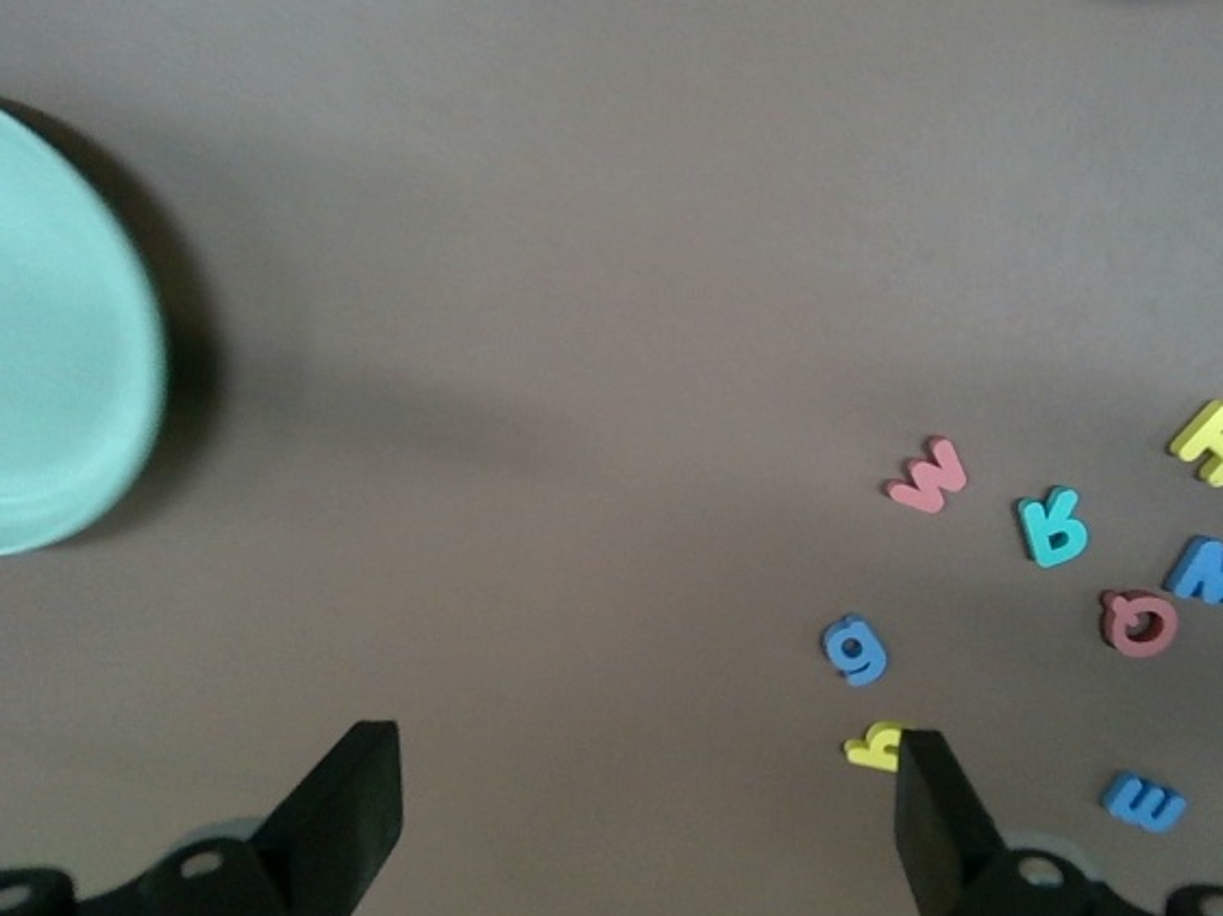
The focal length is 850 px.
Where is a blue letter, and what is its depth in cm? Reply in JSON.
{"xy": [1211, 571], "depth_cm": 40.5}
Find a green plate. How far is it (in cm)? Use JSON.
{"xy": [79, 312], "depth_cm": 35.4}
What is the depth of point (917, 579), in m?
0.41
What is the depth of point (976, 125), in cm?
34.9
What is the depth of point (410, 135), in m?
0.34
